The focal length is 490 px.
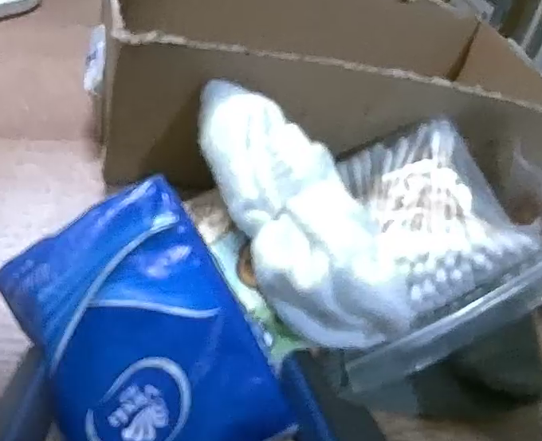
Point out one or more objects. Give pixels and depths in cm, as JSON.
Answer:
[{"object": "blue tissue pack", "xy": [146, 361], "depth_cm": 10.2}]

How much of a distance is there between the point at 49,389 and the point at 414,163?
0.483 ft

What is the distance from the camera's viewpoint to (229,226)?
0.153m

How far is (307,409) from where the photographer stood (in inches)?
3.84

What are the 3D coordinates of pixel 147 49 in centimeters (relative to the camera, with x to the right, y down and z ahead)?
(-3.9, -5.7, 14.9)

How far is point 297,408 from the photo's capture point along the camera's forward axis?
102mm

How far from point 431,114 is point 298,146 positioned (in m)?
0.083

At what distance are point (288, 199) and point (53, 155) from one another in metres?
0.115

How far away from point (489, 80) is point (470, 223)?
0.197 meters

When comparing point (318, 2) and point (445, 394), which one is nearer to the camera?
point (445, 394)

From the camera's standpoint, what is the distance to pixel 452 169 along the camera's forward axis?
7.04 inches

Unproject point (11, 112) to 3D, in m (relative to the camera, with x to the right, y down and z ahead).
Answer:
(-0.119, -0.053, 0.201)

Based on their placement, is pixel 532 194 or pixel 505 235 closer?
pixel 505 235

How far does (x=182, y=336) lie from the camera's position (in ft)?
0.347

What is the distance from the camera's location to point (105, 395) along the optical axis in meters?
0.097

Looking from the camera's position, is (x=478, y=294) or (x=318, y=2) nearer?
(x=478, y=294)

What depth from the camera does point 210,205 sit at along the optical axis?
0.164 meters

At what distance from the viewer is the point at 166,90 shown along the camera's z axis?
0.165m
